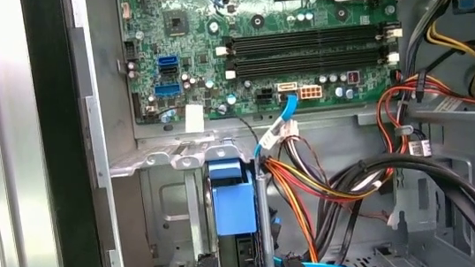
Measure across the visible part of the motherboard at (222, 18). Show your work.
True size: about 24.8 cm
Opposite edges: (122, 27), (395, 5)
Size in pixels = sqrt((395 - 122)^2 + (27 - 5)^2) = 274 px
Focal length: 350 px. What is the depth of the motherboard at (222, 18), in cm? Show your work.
Depth = focal length * true size / size in pixels = 350 * 24.8 / 274 = 31.7 cm
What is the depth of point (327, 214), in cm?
28.6
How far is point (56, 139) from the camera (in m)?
0.163
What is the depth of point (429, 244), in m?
0.304
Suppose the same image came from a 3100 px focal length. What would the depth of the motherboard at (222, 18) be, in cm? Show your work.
Depth = focal length * true size / size in pixels = 3100 * 24.8 / 274 = 280.6 cm
